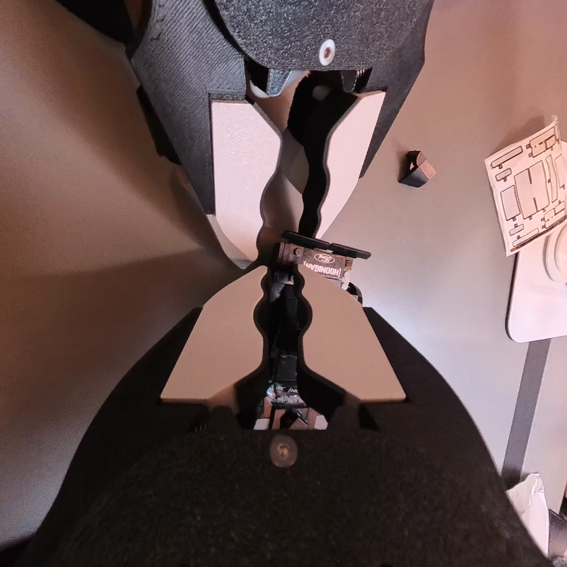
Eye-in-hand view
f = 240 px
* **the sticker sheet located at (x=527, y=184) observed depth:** 23.9cm
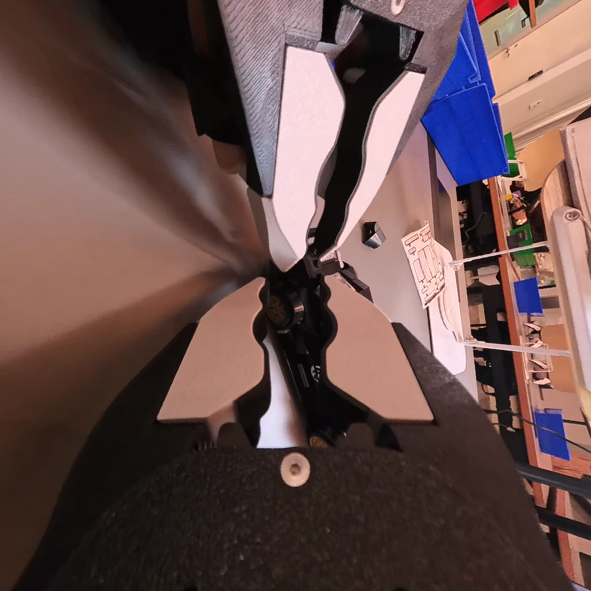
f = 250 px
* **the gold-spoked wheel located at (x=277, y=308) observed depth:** 14.7cm
